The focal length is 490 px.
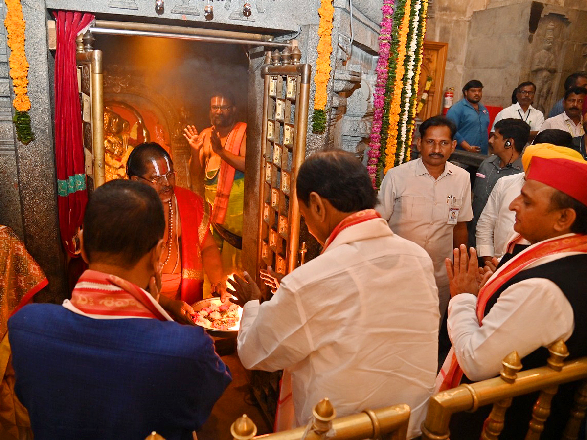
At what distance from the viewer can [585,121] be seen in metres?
4.74

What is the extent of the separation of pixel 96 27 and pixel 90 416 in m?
2.56

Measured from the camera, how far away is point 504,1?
31.2 ft

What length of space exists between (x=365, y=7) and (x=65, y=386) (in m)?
3.97

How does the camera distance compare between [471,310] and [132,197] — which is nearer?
[132,197]

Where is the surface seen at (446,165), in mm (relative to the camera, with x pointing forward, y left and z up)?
(4039, -1269, 451)

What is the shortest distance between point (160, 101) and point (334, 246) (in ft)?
11.5

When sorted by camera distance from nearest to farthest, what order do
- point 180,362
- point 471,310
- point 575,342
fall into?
point 180,362 → point 575,342 → point 471,310

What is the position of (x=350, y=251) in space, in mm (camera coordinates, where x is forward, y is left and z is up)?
(1711, -200, -111)

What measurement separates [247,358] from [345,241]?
1.96 feet

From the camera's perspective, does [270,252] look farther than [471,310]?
Yes

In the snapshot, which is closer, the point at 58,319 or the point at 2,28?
the point at 58,319

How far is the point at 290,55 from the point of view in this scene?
348cm

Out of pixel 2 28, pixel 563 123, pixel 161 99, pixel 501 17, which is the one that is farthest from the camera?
pixel 501 17

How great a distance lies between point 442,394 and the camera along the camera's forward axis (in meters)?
1.50

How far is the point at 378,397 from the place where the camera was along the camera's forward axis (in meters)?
1.78

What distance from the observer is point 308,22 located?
3.67 metres

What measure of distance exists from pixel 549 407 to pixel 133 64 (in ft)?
13.8

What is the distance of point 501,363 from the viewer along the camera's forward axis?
5.84ft

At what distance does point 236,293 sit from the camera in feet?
7.82

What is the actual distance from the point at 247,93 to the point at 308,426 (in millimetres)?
3768

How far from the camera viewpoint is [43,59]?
129 inches

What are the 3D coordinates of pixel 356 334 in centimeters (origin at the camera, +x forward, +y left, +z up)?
(167, -22, -39)
